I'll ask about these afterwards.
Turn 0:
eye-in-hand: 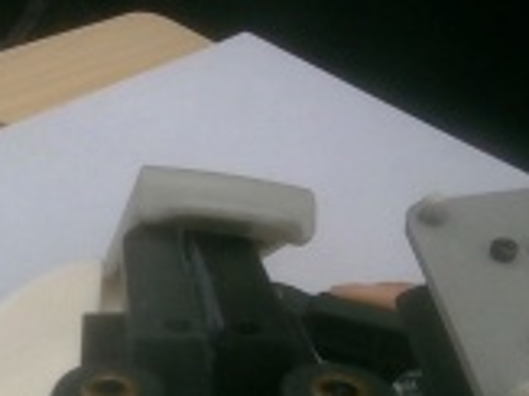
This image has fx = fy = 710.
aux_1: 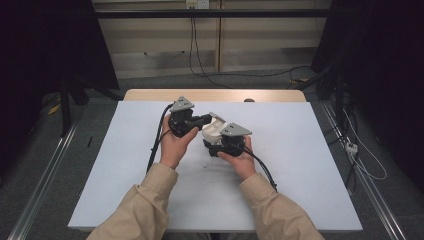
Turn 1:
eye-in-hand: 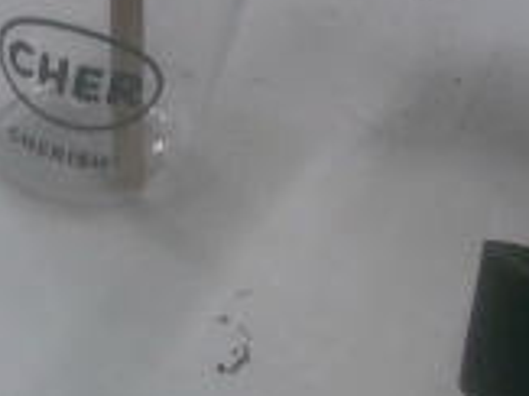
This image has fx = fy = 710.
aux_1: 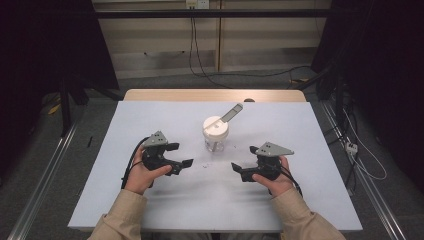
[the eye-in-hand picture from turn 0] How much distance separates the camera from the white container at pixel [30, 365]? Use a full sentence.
The camera is separated from the white container at pixel [30, 365] by 13.1 cm.
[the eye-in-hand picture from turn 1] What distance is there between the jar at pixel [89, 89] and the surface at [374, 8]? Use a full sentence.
The 3D distance between the jar at pixel [89, 89] and the surface at [374, 8] comes to 22.9 cm.
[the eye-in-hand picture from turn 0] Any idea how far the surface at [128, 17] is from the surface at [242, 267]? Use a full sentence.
The estimated distance from the surface at [242, 267] to the surface at [128, 17] is 52.4 cm.
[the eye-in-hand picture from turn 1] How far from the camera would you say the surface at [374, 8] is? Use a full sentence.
Measured from the camera, the surface at [374, 8] is 36.9 cm away.
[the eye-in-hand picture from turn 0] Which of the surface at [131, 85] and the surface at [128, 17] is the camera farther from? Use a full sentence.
From the camera's viewpoint, the farther of the surface at [131, 85] and the surface at [128, 17] is the surface at [128, 17].
